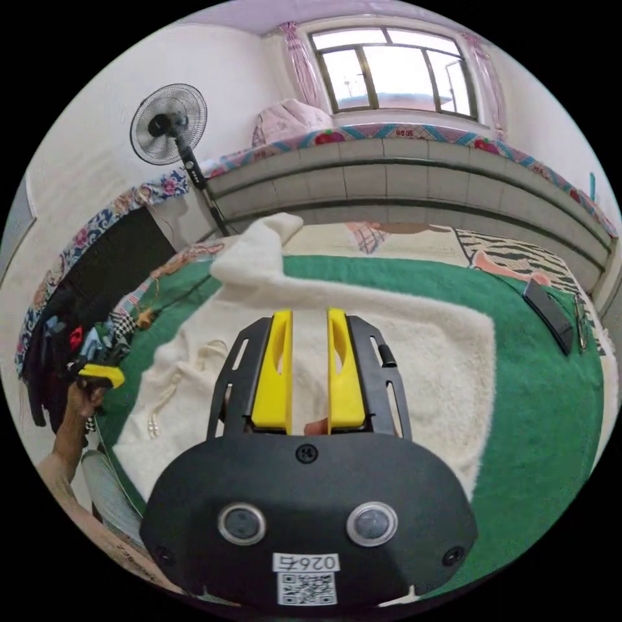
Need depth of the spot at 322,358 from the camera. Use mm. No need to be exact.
approx. 287 millimetres

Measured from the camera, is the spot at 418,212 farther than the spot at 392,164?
yes

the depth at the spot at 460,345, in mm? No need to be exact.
approx. 231 millimetres

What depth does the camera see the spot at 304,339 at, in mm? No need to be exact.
approx. 320 millimetres

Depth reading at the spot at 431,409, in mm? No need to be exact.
approx. 193 millimetres

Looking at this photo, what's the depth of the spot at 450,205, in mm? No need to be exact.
approx. 763 millimetres

